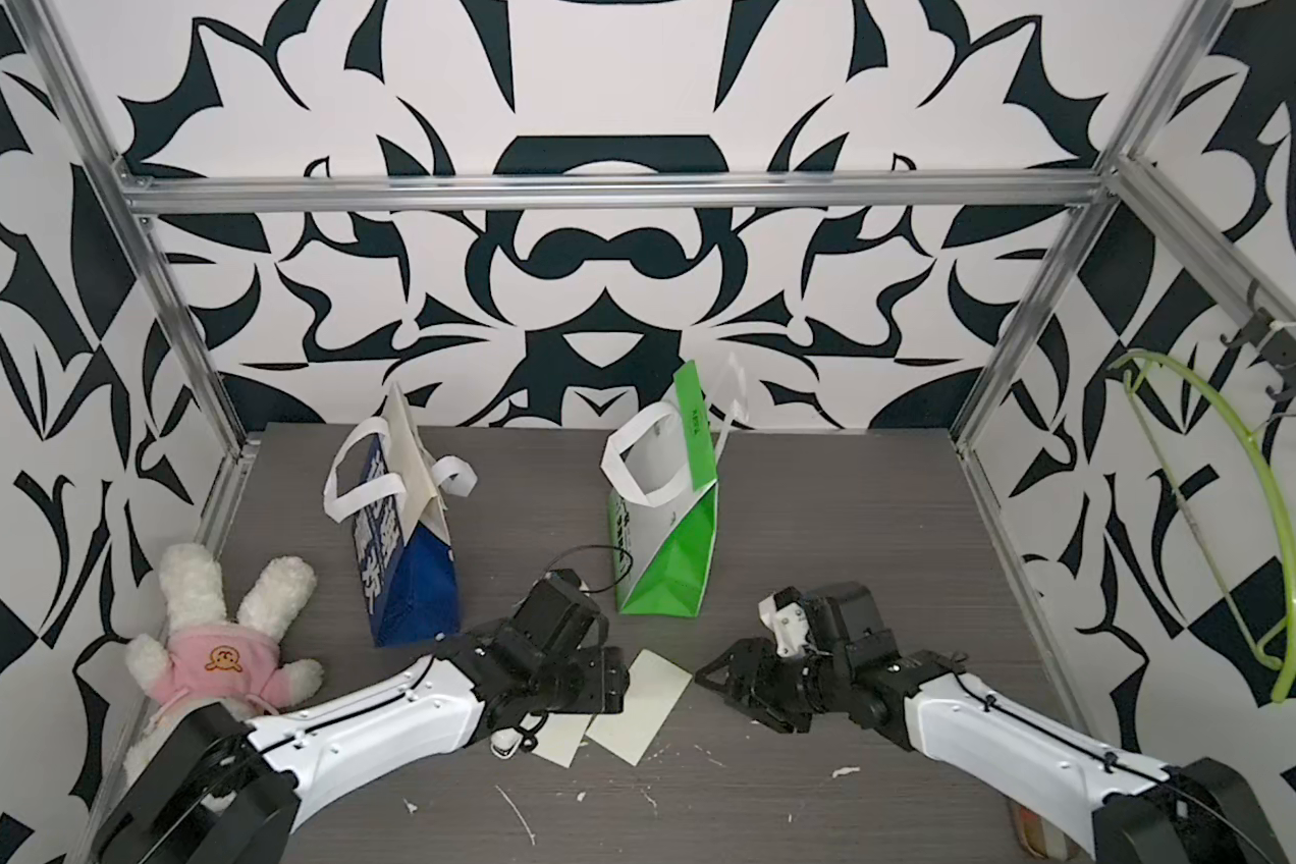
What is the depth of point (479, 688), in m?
0.60
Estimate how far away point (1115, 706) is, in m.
0.95
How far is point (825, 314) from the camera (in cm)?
111.1
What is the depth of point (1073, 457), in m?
1.02
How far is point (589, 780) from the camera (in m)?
0.88
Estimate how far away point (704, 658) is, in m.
0.99
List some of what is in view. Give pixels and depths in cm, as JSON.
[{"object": "green hose loop", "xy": [1262, 653], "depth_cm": 71.0}]
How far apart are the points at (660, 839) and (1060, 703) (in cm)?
54.5
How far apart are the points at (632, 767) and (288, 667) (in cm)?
42.7
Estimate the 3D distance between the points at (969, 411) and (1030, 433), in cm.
13.0
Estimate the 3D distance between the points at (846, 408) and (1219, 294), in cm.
51.7
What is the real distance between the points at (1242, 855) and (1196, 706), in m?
0.38
